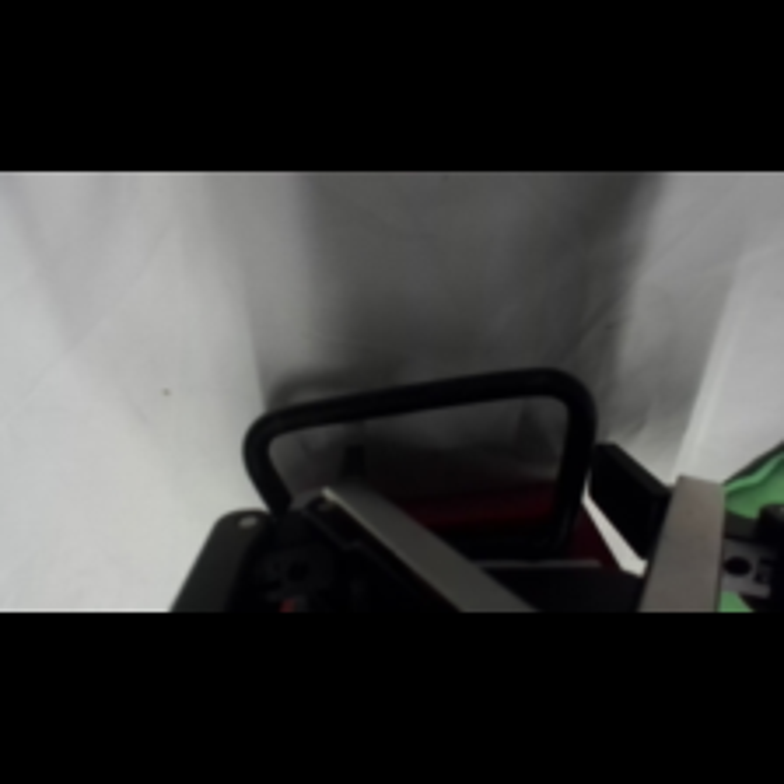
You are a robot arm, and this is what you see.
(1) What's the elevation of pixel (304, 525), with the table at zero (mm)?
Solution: about 61 mm
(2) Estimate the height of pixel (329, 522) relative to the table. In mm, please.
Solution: about 62 mm
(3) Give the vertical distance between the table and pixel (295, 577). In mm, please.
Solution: about 70 mm
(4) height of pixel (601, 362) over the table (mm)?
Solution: about 0 mm
